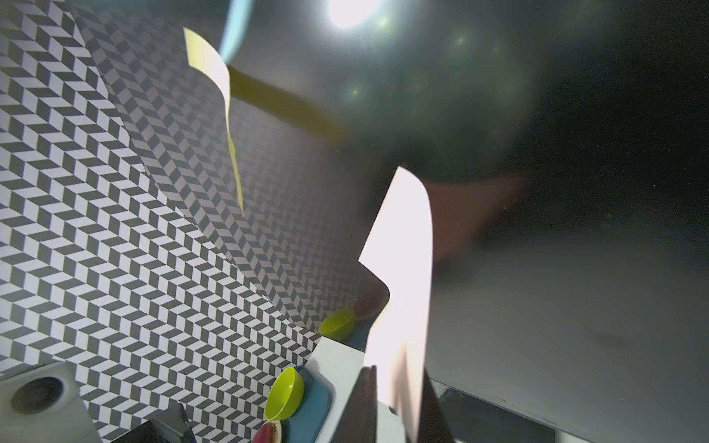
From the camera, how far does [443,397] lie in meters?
0.38

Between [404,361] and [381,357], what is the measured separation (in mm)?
22

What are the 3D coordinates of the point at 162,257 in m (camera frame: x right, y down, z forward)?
(-0.488, 0.060, 0.580)

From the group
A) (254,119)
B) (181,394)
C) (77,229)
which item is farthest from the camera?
(181,394)

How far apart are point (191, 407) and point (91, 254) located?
0.40 m

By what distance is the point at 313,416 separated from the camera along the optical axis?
0.53m

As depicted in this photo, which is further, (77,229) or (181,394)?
(181,394)

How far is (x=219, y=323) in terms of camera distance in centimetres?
64.1

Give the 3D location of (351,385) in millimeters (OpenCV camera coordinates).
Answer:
(-39, 307, 525)

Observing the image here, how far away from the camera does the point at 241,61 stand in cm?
9.4

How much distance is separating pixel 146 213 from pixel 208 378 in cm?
40.3

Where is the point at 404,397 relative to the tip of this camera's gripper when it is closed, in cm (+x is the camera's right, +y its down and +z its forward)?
(0.6, -0.2, -1.6)

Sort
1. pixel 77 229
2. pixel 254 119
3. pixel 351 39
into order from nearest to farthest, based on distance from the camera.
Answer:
pixel 351 39 → pixel 254 119 → pixel 77 229

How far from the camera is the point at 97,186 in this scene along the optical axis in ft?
1.72

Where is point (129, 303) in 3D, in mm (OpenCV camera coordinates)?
(-533, 151, 548)

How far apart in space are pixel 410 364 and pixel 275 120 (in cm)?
10.1

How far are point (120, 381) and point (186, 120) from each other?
26.55 inches

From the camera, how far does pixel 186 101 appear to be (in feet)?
0.48

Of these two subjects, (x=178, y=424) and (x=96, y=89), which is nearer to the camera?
(x=178, y=424)

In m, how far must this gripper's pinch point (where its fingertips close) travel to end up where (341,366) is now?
0.55

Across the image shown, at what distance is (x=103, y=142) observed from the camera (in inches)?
20.89

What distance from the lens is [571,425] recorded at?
11.8 centimetres

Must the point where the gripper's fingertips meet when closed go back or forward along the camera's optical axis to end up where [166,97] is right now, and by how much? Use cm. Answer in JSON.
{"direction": "forward", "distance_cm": 6.5}

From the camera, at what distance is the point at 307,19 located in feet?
0.22

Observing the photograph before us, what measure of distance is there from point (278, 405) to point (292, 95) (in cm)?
70.8

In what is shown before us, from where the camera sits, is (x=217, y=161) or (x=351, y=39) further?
(x=217, y=161)

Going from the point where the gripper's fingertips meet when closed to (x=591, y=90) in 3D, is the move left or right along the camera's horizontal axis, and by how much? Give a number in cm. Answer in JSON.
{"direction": "right", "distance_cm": 3.4}
